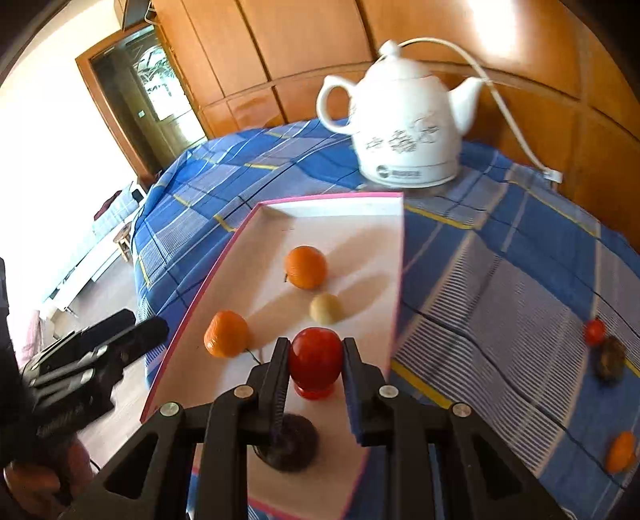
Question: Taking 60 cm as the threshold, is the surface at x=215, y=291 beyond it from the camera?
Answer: No

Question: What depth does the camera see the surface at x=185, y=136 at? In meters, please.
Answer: 3.102 m

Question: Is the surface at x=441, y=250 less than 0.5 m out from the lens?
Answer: Yes

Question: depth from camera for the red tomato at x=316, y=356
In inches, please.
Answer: 4.1 in

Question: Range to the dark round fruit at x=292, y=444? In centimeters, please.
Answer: 12.6 cm

